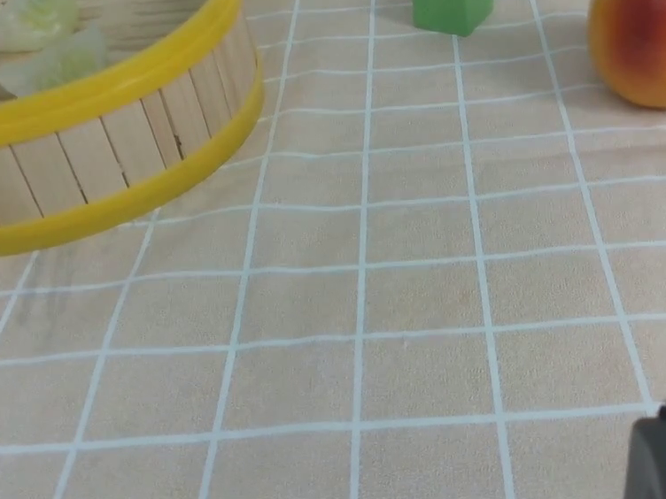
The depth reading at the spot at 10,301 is 35.2 centimeters.
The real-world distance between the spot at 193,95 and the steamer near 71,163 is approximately 6.1 centimeters.
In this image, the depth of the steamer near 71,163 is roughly 35.3 centimeters.
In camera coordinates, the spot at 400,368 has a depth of 28.9 centimeters.
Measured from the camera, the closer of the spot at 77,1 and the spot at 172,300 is the spot at 172,300.
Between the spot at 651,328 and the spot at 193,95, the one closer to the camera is the spot at 651,328.
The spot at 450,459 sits 25.7 centimeters from the camera.
